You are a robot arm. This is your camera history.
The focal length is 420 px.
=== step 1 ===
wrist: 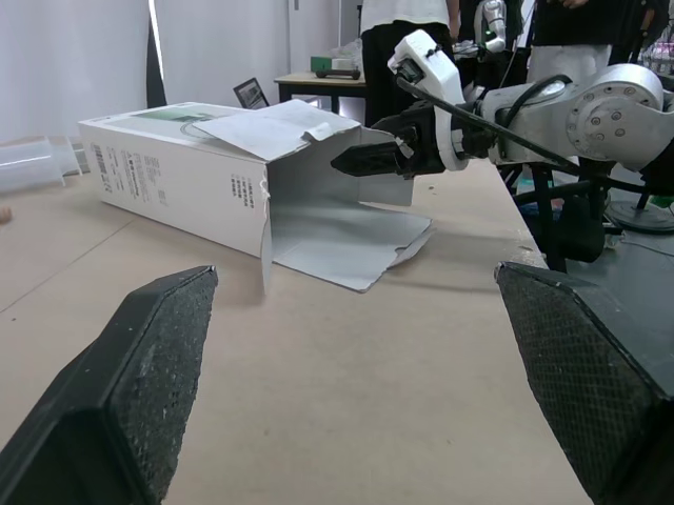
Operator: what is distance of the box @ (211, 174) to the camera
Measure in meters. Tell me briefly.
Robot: 0.338 m or so.
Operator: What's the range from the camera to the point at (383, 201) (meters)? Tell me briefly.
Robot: Maybe 0.444 m.
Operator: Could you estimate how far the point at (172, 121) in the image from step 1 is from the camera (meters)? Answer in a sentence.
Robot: The camera is 0.413 m from the point at (172, 121) in the image from step 1.
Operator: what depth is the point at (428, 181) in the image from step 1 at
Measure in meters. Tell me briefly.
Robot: 0.536 m.
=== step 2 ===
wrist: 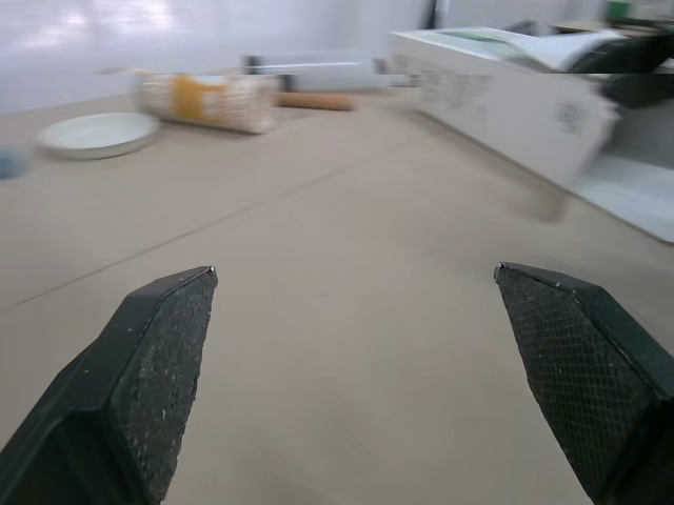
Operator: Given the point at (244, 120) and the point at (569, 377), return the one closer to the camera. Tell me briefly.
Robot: Closer: the point at (569, 377)
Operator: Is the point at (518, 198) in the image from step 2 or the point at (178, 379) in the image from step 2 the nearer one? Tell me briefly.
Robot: the point at (178, 379) in the image from step 2
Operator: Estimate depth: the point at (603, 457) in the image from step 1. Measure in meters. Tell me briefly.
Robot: 0.065 m.
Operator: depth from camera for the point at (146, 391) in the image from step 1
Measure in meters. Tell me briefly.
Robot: Roughly 0.063 m.
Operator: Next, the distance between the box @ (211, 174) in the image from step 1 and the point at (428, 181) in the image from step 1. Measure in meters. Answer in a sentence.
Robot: I get 0.298 m.
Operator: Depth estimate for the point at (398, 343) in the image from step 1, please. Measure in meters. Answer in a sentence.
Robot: It's about 0.260 m away.
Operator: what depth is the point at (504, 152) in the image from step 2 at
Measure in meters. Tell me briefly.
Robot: 0.414 m, roughly.
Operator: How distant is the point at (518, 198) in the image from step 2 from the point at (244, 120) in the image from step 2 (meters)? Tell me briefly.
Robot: 0.273 m
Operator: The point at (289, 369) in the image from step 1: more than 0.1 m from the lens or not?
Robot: Yep
